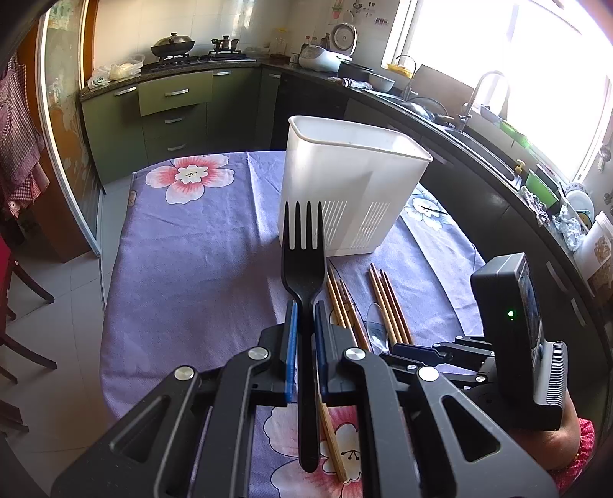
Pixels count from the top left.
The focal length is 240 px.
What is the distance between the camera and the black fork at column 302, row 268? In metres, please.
0.13 metres.
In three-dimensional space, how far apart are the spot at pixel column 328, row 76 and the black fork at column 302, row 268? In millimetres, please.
1334 millimetres.
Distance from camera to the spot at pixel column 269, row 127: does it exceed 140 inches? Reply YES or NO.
NO.
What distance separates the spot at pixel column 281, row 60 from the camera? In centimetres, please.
144 centimetres.
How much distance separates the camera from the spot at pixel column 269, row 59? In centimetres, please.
143 centimetres.
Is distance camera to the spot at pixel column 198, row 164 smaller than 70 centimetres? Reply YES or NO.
YES.
